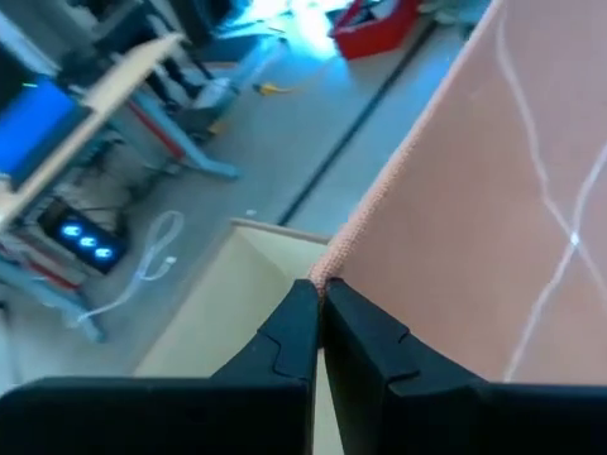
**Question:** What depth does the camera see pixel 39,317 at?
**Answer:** 286.1 centimeters

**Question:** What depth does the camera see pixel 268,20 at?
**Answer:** 428.6 centimeters

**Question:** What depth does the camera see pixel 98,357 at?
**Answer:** 217.1 centimeters

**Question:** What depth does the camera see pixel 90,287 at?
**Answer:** 273.5 centimeters

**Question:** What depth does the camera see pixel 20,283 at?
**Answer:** 223.8 centimeters

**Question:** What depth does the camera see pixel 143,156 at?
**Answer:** 348.0 centimeters

